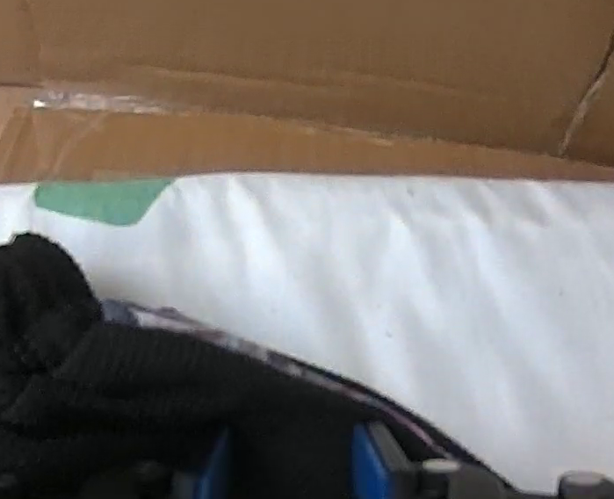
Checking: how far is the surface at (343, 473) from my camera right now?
About 14.1 centimeters
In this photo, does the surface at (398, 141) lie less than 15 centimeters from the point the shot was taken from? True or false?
False
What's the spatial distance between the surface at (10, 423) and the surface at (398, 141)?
About 17.7 centimeters
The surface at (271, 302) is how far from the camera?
About 19.8 centimeters
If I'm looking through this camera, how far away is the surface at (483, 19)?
About 21.4 centimeters
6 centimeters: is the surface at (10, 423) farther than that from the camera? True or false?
True
